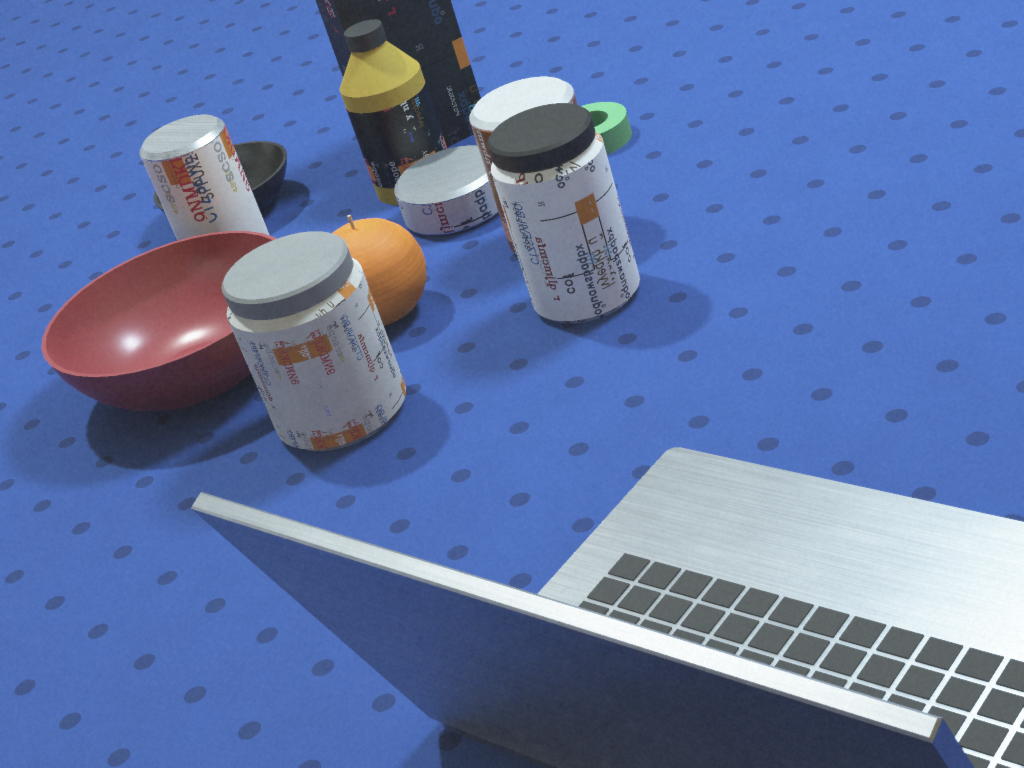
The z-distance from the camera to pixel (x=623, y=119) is 127.3 cm.
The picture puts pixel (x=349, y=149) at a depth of 141.9 cm.
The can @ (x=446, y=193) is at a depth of 121.2 cm.
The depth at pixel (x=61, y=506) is 106.5 cm.
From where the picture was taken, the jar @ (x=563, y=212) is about 102.5 cm away.
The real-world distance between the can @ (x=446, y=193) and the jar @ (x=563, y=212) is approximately 20.6 cm.
